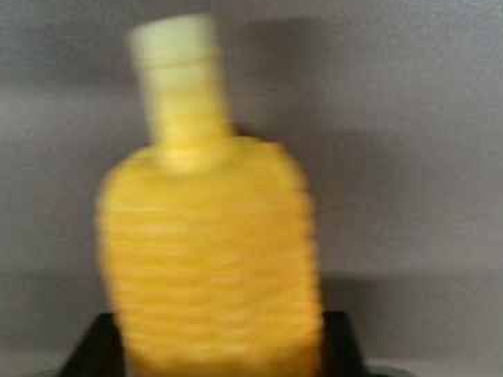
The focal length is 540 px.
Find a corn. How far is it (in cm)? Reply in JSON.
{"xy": [204, 212], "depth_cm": 11.6}
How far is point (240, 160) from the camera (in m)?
0.123
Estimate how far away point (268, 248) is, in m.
0.119
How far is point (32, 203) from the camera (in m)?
0.151
